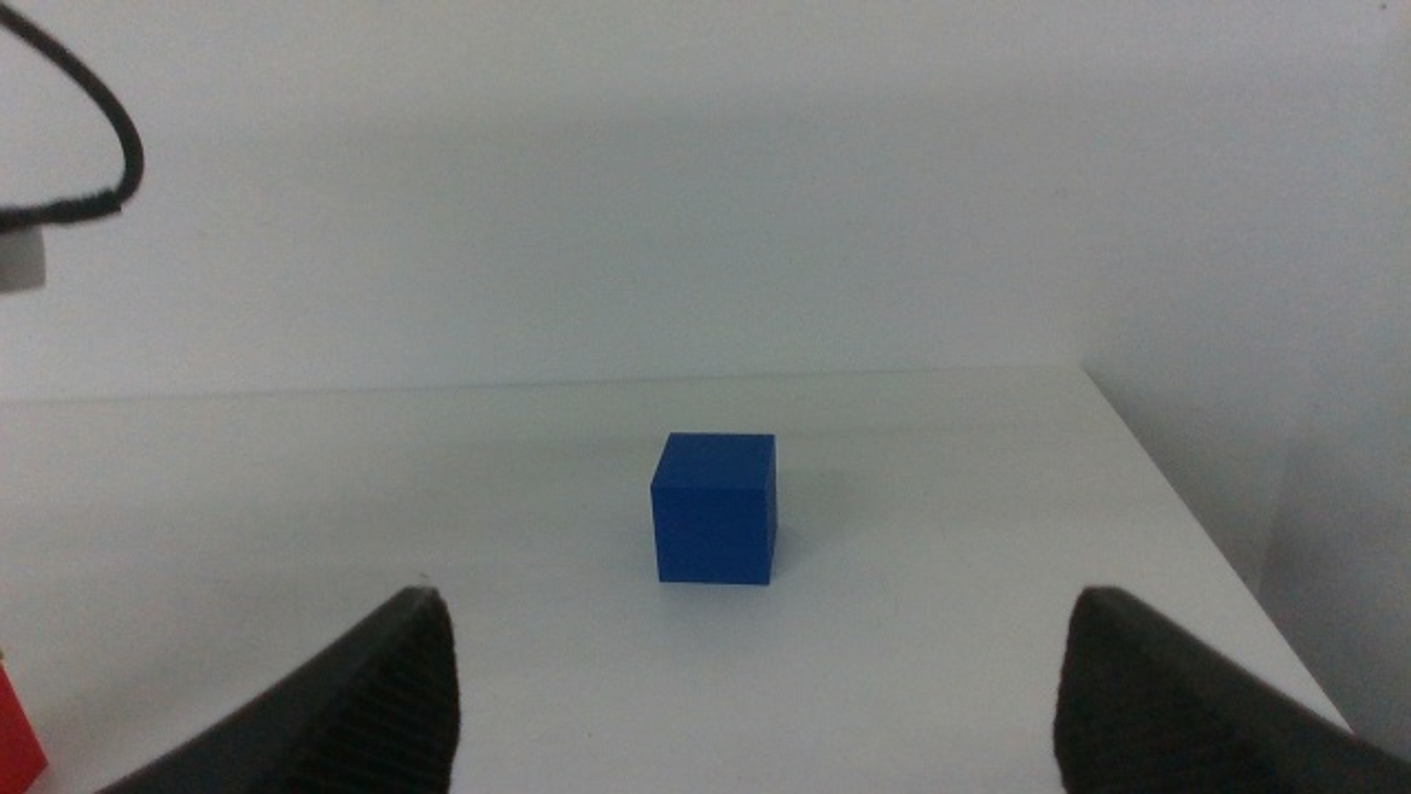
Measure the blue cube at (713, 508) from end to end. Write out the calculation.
Actual span ≈ 6.5 cm
Endpoints: (713, 435), (713, 581)
Span in the image = 581 − 435 = 146 px
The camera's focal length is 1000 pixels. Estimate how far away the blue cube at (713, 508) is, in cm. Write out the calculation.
Depth = focal length × actual span / span in the image = 1000 × 6.5 / 146 = 44.5 cm
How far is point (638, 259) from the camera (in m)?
0.624
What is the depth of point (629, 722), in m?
0.371
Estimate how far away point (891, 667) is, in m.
0.389
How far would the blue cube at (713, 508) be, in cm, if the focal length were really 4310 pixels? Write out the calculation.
Depth = focal length × actual span / span in the image = 4310 × 6.5 / 146 = 191.9 cm
